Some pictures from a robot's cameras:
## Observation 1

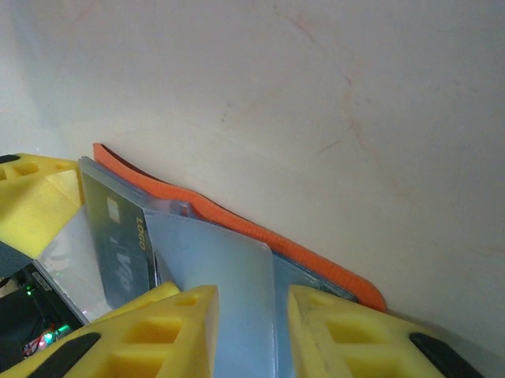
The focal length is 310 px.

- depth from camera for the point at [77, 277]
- roughly 26.5 cm
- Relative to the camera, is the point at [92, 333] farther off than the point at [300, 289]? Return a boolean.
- false
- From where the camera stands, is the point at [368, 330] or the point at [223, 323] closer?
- the point at [368, 330]
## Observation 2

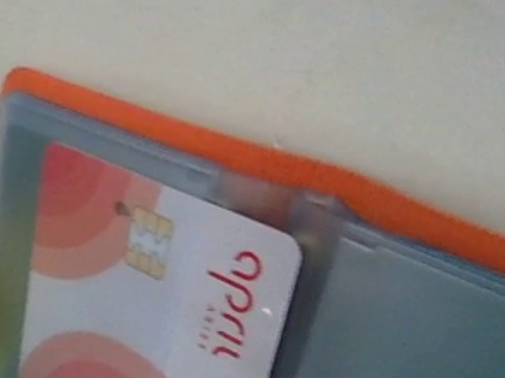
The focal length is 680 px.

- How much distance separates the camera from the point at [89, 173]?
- roughly 12.8 cm
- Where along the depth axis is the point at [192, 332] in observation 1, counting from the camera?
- roughly 6.5 cm
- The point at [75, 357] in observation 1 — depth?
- roughly 5.7 cm
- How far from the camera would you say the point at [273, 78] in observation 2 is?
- roughly 11.2 cm
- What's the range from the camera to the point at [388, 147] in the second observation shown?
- roughly 10.6 cm
